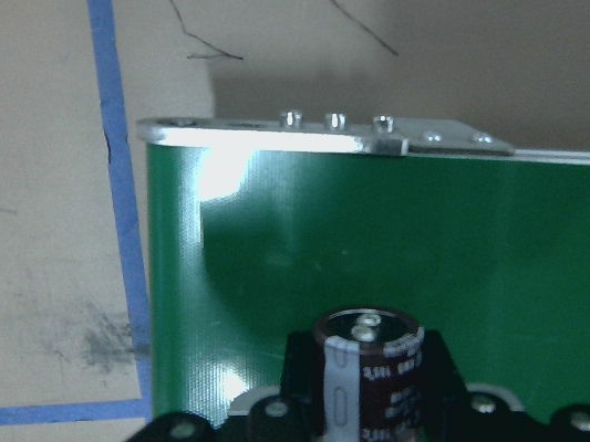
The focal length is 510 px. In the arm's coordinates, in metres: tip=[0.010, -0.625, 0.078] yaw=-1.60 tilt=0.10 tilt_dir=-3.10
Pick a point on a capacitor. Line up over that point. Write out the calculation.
Capacitor: at (368, 381)
Going straight down, the gripper lands at: (362, 362)
Error right in the picture: about 0.000 m
Error up in the picture: about 0.012 m, after correcting for the viewing angle (in raw pixels, the point is below the landing spot)
Picture right, in the arm's axes = (cos(yaw), sin(yaw)) = (cos(-1.60), sin(-1.60)) = (-0.029, -1.000)
Picture up, in the arm's axes = (-sin(yaw), cos(yaw)) = (1.000, -0.029)
Move = error right * picture right + error up * picture up = 0.000 * (-0.029, -1.000) + 0.012 * (1.000, -0.029) = (0.012, 0.000) m
Target = tip + move = (0.010, -0.625) + (0.012, 0.000) = (0.022, -0.625) m
Distance to move = sqrt(0.012^2 + 0.000^2) = 0.012 m
Lined up to begin with (within 0.02 m)? 0.012 < 0.02, so yes
